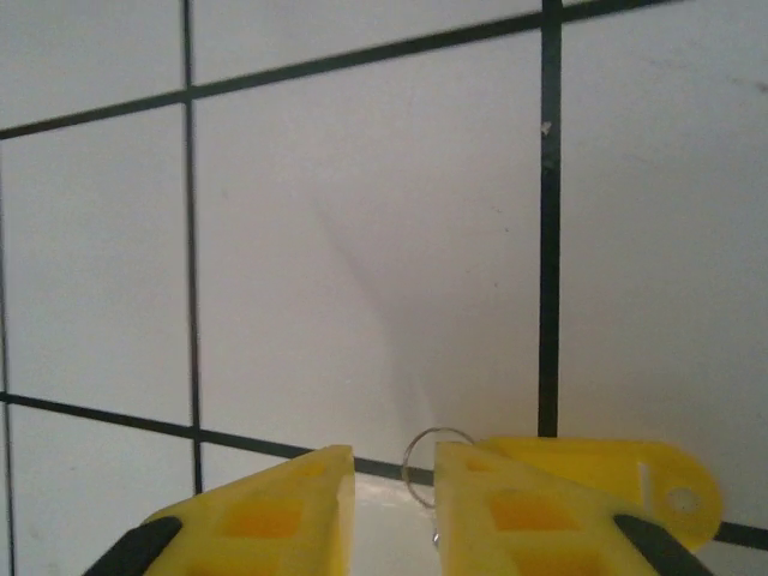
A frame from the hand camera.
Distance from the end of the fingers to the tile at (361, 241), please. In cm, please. 5.2 cm
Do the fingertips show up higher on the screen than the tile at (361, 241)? no
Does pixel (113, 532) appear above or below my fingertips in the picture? below
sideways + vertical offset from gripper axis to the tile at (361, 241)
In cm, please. 0.8 cm left, then 3.2 cm up
